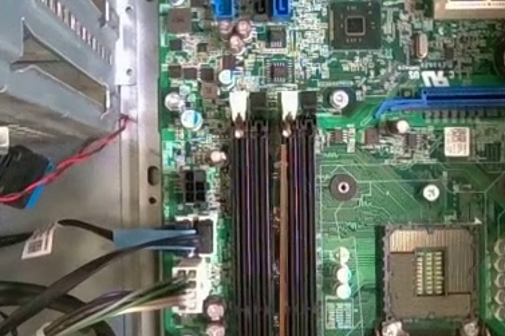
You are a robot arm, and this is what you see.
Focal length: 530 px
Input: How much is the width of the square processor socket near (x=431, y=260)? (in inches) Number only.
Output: 1.6
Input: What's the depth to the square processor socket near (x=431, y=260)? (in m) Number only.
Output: 0.235
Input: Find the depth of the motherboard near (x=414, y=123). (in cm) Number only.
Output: 23.5
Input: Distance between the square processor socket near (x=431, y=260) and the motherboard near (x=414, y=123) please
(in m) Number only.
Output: 0.061
